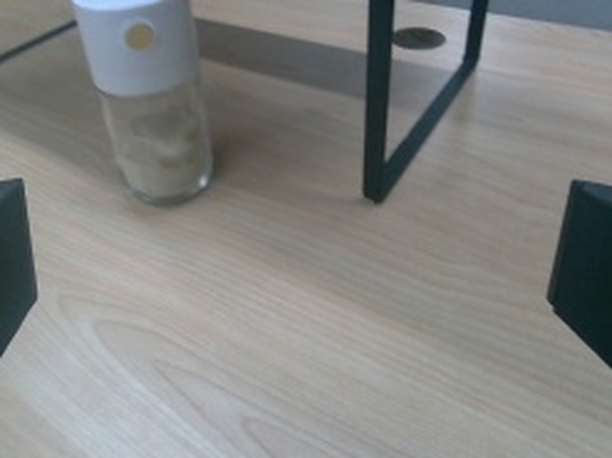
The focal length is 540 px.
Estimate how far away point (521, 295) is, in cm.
32.2
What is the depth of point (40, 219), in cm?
41.5
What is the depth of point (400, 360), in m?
0.295
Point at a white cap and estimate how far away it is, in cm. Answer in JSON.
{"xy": [147, 85], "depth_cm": 34.2}
